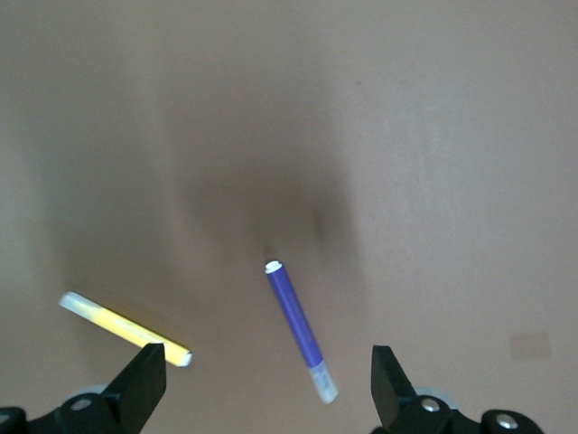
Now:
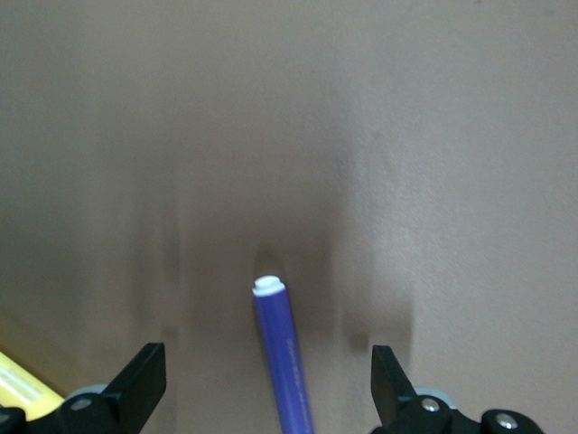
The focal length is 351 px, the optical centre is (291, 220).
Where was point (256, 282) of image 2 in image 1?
[266, 266]
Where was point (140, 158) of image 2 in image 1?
[189, 210]
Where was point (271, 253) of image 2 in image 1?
[271, 248]
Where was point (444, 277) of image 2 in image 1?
[368, 243]
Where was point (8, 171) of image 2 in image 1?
[121, 230]
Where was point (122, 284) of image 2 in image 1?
[195, 279]
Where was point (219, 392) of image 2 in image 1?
[260, 327]
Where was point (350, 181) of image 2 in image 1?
[306, 201]
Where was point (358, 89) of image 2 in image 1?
[299, 149]
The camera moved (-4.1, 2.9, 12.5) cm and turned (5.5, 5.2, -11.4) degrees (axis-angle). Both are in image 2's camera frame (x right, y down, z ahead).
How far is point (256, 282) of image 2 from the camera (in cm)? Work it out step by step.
Match in image 1: (266, 266)
Lens distortion: small
Corrected for the turn = (266, 266) rotated by (-5.5, -5.2, 11.4) degrees = (221, 292)
Shift in x = 221 − 256 = -35 px
Pixels from centre = 221 − 291 = -70 px
Depth = (focal length × move right − pixels from centre × move ahead) ÷ shift = (351 × (-4.1) − (-70) × 12.5) ÷ (-35) = (-1439.1 − (-875)) ÷ (-35) = -564.1 ÷ (-35) = 16.1 cm
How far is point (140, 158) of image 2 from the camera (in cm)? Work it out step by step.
Match in image 1: (189, 210)
Lens distortion: small
Corrected for the turn = (189, 210) rotated by (-5.5, -5.2, 11.4) degrees = (154, 220)
Shift in y = 220 − 158 = 62 px
Pixels from centre = 220 − 220 = 0 px
Depth = (focal length × move down − pixels from centre × move ahead) ÷ shift = (351 × 2.9 − 0 × 12.5) ÷ 62 = (1017.9 − 0) ÷ 62 = 1017.9 ÷ 62 = 16.4 cm
